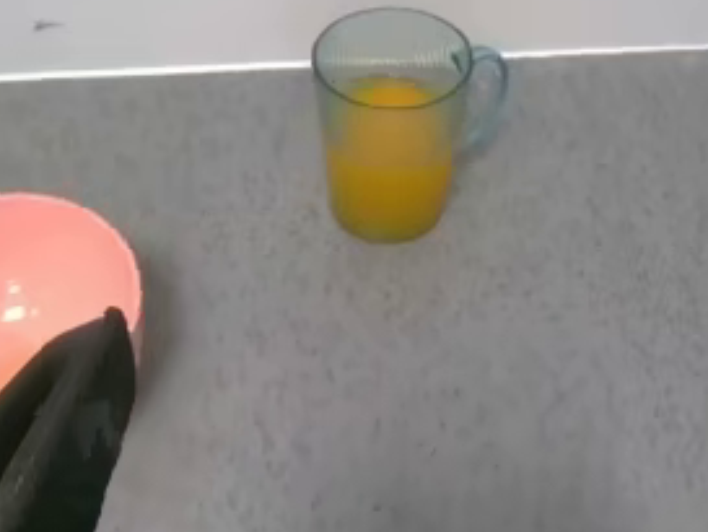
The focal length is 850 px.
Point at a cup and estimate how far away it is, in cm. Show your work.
Location: (400, 68)
Edge pixels: (332, 206), (442, 21)
Size in the image = sqrt((442 - 332)^2 + (206 - 21)^2) = 215 px
Physical size: about 11.7 cm
Distance = focal length * physical size / size in the image = 850 * 11.7 / 215 = 46.3 cm
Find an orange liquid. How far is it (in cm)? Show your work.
Location: (392, 138)
Edge pixels: (390, 79), (390, 240)
Size in the image = 240 - 79 = 161 px
Physical size: about 9.0 cm
Distance = focal length * physical size / size in the image = 850 * 9.0 / 161 = 47.5 cm
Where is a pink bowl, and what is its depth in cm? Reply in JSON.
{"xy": [1, 268], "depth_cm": 45.1}
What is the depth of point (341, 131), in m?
0.442
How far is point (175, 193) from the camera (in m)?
0.535
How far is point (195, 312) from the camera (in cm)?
48.4
